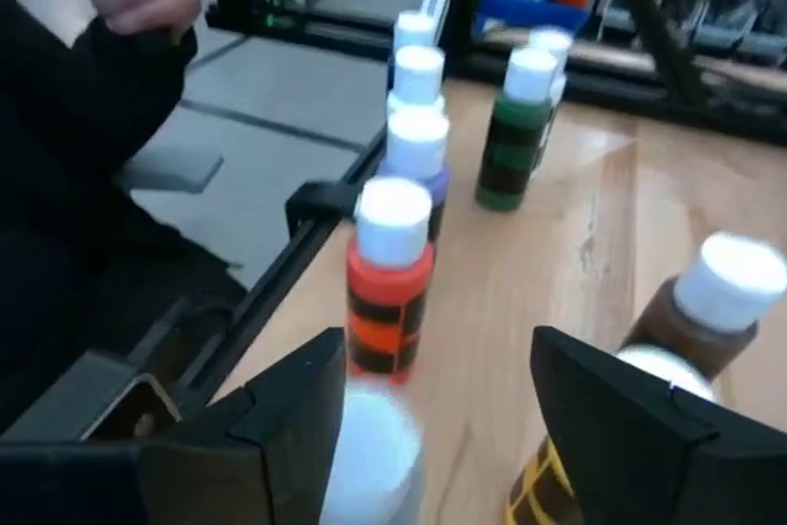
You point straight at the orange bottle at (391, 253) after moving 1.1 centimetres left and 0.1 centimetres up.
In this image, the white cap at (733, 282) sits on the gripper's right.
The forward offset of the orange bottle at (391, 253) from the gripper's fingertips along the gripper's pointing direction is 6.1 centimetres.
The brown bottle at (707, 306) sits 10.5 centimetres from the gripper's fingertips.
